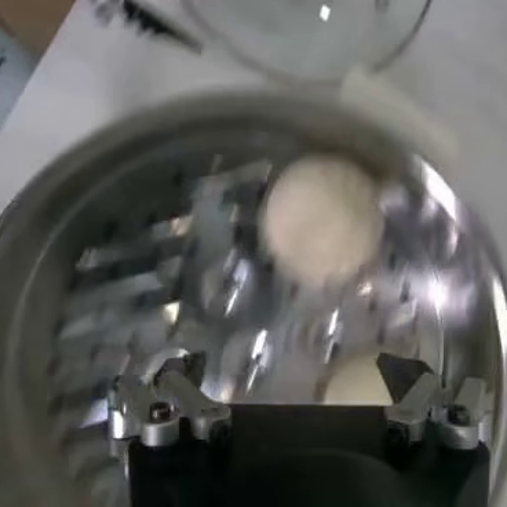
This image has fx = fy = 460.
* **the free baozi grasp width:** 8.3 centimeters
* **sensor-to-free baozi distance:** 26.6 centimeters
